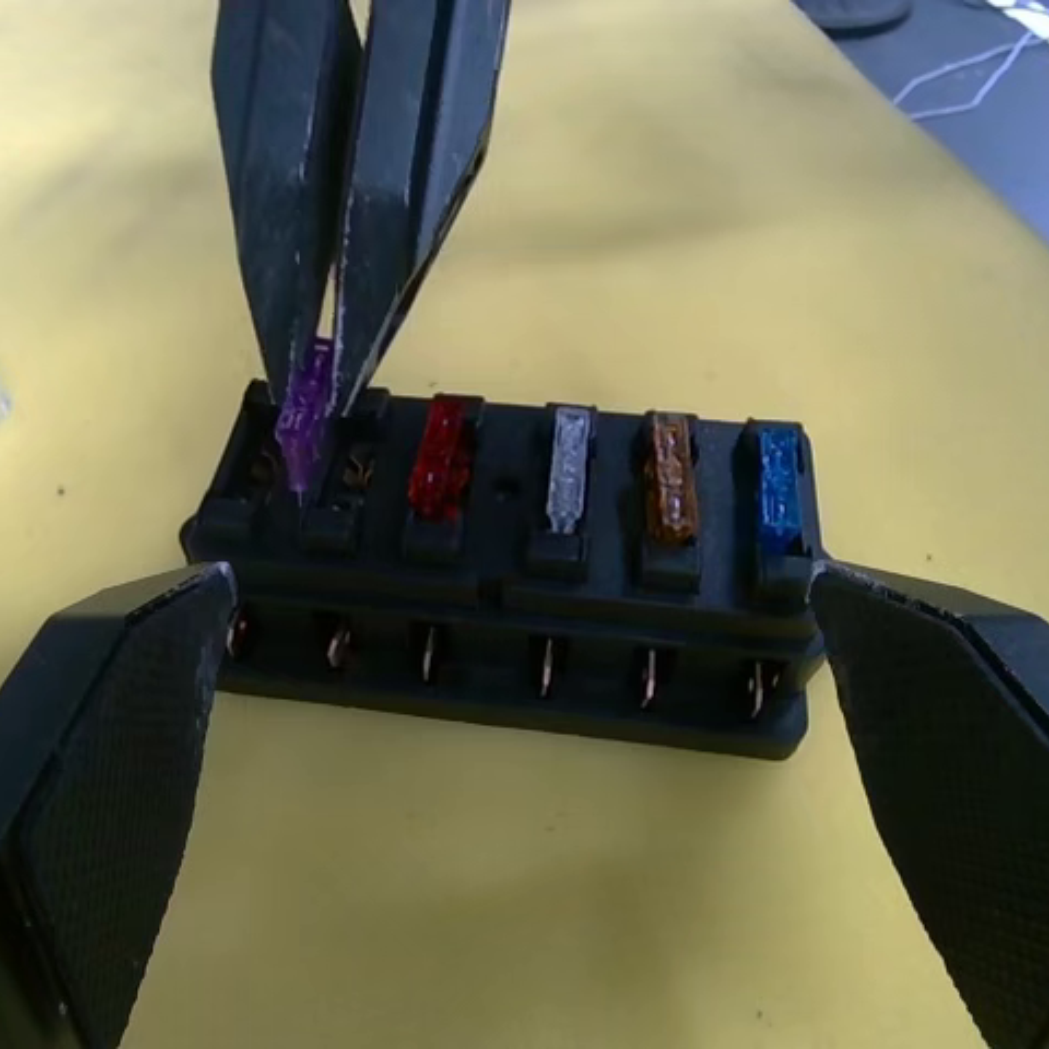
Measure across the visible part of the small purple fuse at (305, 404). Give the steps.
Physical size: about 2.0 cm
Endpoints: (287, 482), (321, 338)
Apparent size = sqrt((321 - 287)^2 + (482 - 338)^2) = 148 px
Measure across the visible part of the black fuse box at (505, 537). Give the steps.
Physical size: about 5.0 cm
Endpoints: (490, 724), (517, 408)
Apparent size = sqrt((517 - 490)^2 + (724 - 408)^2) = 317 px
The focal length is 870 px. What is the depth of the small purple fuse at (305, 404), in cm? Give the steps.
Depth = focal length * physical size / apparent size = 870 * 2.0 / 148 = 11.8 cm
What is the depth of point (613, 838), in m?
0.12
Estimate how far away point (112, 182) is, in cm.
23.2
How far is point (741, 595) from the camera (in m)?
0.12
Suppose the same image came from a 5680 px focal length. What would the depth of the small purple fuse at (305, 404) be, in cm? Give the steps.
Depth = focal length * physical size / apparent size = 5680 * 2.0 / 148 = 76.8 cm
